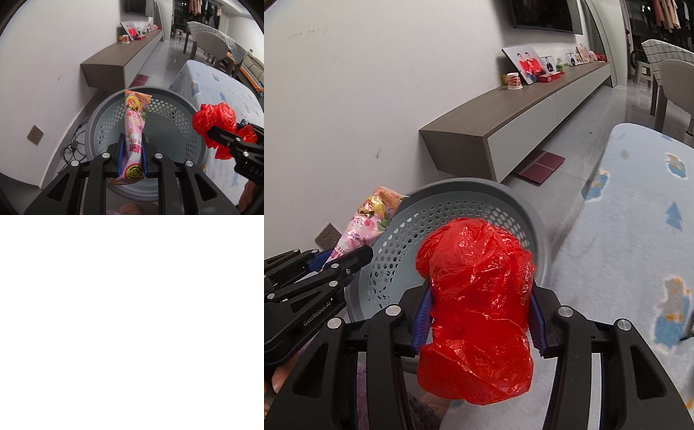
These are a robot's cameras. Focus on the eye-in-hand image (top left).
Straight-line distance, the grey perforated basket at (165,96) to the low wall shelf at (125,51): 57.4cm.
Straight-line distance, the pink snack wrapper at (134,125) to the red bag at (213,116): 10.2cm.
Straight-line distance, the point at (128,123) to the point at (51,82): 54.7cm.
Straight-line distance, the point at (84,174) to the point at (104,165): 1.9cm.
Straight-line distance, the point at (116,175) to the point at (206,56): 320.2cm.
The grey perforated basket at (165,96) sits 26.6cm from the camera.
